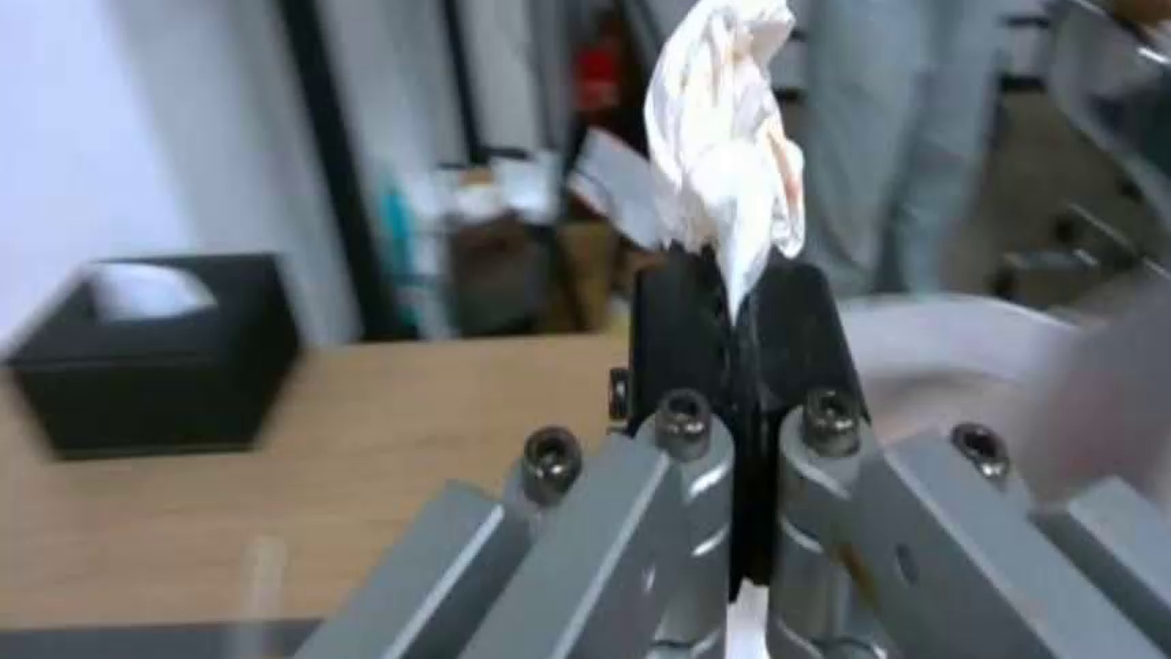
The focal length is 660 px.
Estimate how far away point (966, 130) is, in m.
1.397
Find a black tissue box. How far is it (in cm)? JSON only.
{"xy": [179, 384], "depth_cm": 57.6}
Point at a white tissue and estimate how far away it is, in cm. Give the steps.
Position in the image: (130, 292)
Opposite edges: (92, 293), (205, 287)
Size in the image = √((205 − 92)² + (293 − 287)²) = 113 px
Real size ≈ 10.5 cm
Depth = focal length × real size ÷ size in the image = 660 × 10.5 ÷ 113 = 61.3 cm
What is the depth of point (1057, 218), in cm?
215.4
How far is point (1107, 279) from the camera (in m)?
1.953
